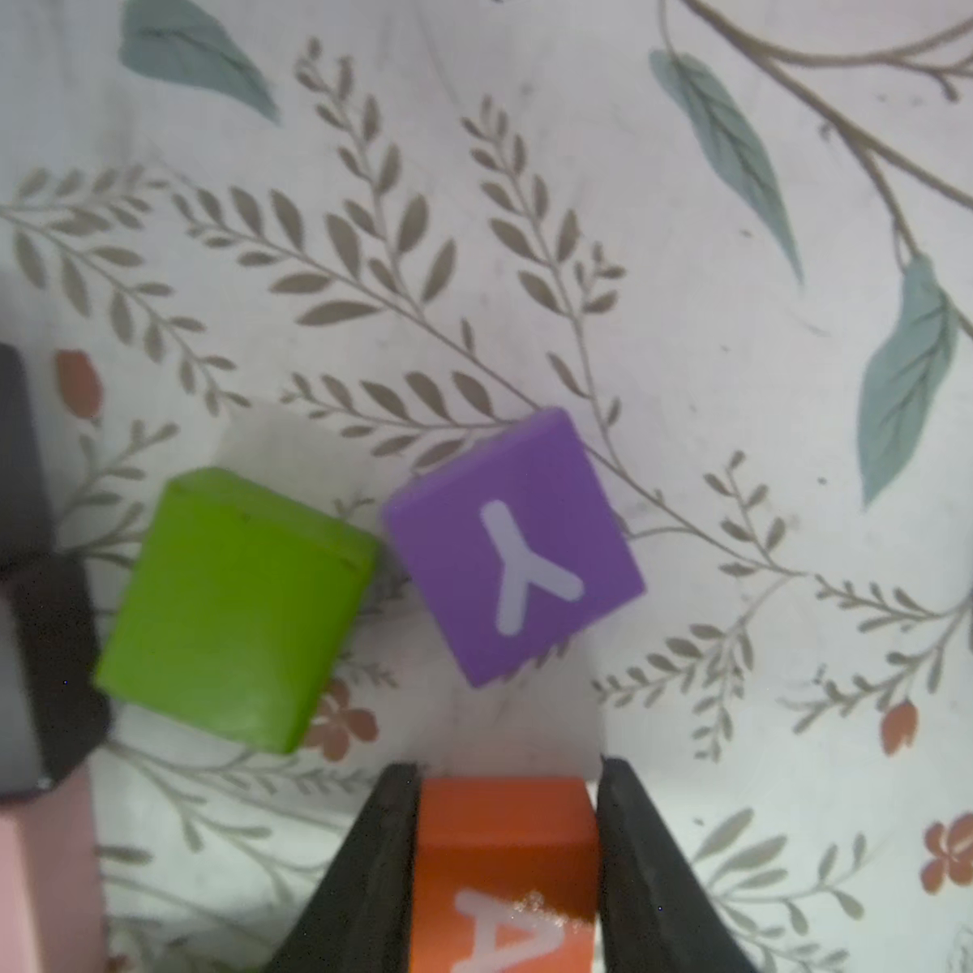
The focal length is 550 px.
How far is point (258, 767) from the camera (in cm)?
9.6
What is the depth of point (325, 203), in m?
0.086
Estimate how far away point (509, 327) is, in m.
0.091
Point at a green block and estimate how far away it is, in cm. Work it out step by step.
Pixel: (251, 569)
Edge pixels: (135, 569), (338, 650)
Span in pixels = √((338 − 135)² + (650 − 569)²) = 219 px
True span ≈ 2.9 cm
Distance from the camera = focal length × true span / span in pixels = 550 × 2.9 / 219 = 7.3 cm
